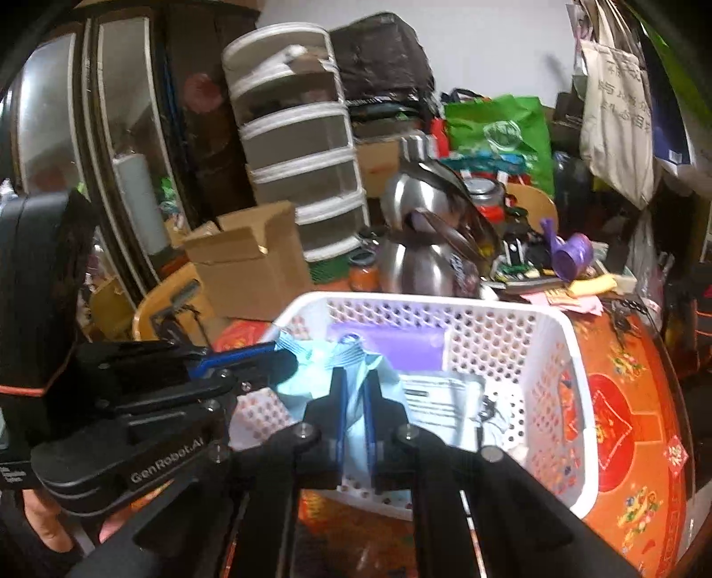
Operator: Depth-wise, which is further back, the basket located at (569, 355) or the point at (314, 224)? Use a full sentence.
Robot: Depth comparison of the basket located at (569, 355) and the point at (314, 224): the farther is the point at (314, 224).
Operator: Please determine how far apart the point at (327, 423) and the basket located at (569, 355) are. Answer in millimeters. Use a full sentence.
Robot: The point at (327, 423) and the basket located at (569, 355) are 223 mm apart.
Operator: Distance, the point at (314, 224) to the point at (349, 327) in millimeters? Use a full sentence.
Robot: The segment joining the point at (314, 224) and the point at (349, 327) has a length of 311 mm.
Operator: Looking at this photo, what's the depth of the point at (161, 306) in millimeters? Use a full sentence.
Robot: The point at (161, 306) sits 538 mm from the camera.
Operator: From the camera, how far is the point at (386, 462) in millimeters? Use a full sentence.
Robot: The range from the camera to the point at (386, 462) is 68 mm.
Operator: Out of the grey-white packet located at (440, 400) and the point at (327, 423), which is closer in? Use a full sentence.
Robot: For the grey-white packet located at (440, 400) versus the point at (327, 423), closer to the camera is the point at (327, 423).
